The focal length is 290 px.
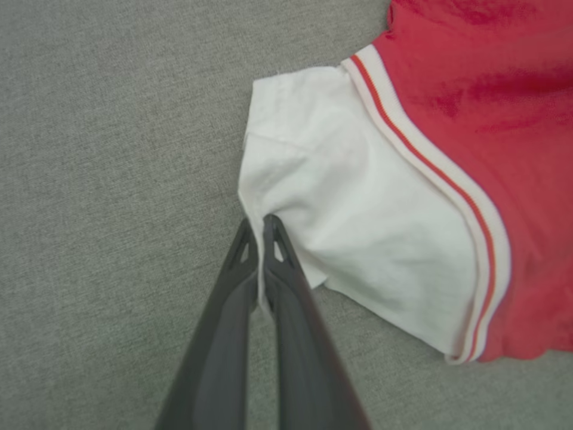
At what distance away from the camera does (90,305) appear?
0.123m

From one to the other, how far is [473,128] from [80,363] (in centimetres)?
22.2

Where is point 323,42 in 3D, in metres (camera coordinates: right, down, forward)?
(0.021, -0.096, 0.161)

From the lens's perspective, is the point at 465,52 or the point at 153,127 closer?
the point at 153,127

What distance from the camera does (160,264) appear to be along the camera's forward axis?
5.09 inches

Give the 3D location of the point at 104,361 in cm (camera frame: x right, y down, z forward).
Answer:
(-8.0, 6.6, 12.0)

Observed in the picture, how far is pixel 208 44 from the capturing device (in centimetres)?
15.4

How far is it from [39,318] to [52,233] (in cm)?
3.9

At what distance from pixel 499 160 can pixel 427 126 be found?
0.040 metres

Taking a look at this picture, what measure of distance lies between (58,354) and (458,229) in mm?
185

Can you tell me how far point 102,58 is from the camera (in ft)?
0.478

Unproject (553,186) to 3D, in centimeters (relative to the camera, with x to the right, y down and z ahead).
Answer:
(13.2, -1.4, 15.6)

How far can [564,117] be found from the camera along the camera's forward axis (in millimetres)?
169

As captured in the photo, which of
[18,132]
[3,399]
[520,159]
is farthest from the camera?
[520,159]

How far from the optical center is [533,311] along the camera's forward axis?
0.149m

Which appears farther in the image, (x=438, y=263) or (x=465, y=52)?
(x=465, y=52)

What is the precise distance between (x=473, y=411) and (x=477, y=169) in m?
0.113

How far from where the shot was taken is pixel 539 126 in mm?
166

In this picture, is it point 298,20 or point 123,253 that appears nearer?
point 123,253

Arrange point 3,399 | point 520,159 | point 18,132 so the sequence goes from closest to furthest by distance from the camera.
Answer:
point 3,399, point 18,132, point 520,159

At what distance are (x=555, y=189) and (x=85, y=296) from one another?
0.233m

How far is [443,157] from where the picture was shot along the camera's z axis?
0.148 meters

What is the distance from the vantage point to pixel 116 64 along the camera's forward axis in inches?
5.74
